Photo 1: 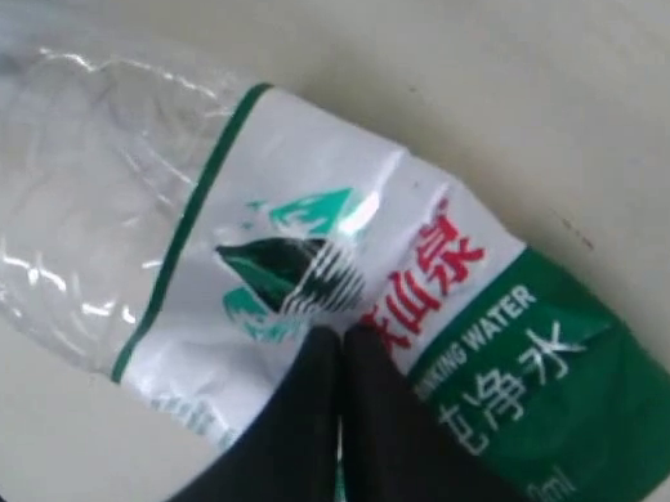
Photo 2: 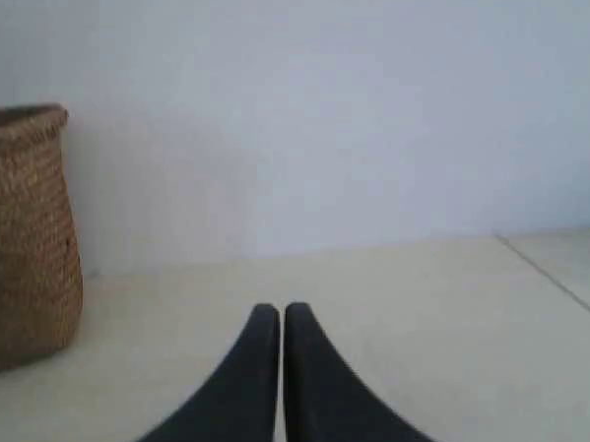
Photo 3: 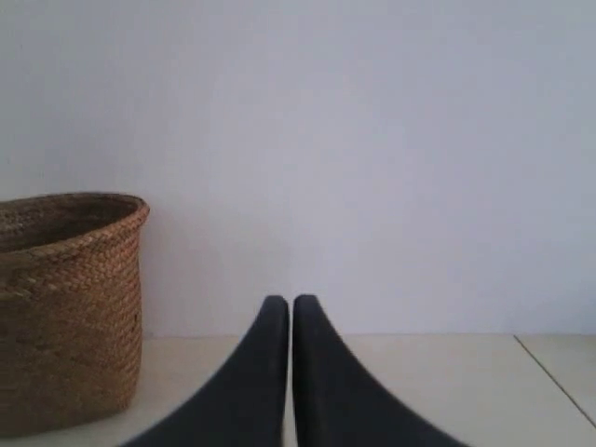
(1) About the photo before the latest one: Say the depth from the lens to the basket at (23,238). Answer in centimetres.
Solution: About 48.1 centimetres.
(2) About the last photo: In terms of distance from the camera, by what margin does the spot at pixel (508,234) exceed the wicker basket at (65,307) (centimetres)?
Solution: About 20.0 centimetres.
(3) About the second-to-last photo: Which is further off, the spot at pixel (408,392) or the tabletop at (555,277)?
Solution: The tabletop at (555,277).
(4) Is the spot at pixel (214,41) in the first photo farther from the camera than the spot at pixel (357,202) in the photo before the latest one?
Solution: No.
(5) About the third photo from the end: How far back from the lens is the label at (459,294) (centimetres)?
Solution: About 10.5 centimetres.
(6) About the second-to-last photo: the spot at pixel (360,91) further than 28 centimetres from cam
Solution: Yes.
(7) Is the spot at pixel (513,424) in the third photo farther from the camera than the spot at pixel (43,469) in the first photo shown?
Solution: Yes.
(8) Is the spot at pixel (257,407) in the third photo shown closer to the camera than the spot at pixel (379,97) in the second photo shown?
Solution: Yes.
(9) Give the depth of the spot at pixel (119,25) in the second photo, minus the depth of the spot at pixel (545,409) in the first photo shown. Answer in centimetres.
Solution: 46.8 centimetres.
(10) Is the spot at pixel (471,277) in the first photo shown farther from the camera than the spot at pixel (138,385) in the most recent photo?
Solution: No.
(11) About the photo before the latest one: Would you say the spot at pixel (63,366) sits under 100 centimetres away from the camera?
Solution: Yes.
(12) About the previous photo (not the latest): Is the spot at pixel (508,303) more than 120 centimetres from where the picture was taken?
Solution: No.
